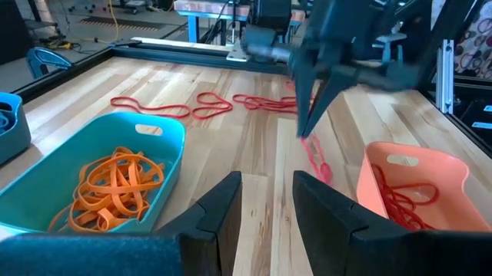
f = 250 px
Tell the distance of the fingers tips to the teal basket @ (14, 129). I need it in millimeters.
327 mm

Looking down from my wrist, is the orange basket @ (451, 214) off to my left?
no

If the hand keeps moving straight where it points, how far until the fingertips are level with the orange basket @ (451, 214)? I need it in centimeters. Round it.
11 cm

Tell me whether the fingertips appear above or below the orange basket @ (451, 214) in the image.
above

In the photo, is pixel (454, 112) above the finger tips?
yes

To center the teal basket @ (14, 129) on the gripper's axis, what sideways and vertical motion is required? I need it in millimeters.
277 mm to the left, 29 mm down

